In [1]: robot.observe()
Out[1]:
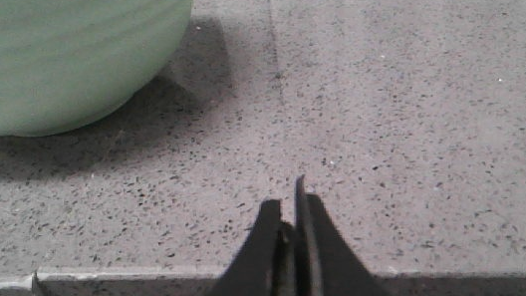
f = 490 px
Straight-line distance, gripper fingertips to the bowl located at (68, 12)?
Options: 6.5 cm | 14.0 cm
14.0 cm
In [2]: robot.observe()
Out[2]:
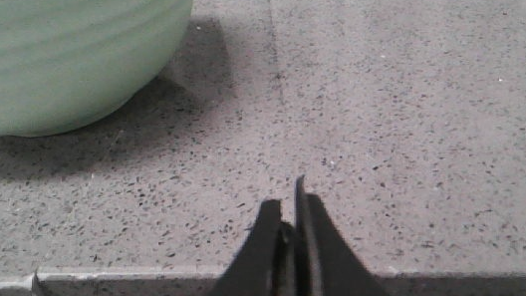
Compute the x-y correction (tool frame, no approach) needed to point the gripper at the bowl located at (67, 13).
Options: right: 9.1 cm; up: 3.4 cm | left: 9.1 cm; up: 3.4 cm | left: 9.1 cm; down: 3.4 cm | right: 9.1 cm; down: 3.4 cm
left: 9.1 cm; up: 3.4 cm
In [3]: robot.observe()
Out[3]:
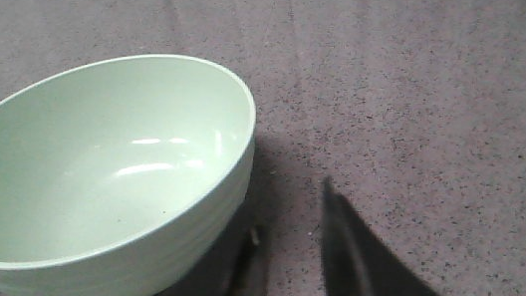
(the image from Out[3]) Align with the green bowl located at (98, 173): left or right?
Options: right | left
left
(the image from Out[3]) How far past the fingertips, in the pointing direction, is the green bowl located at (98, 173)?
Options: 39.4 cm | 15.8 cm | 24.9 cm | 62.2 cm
24.9 cm
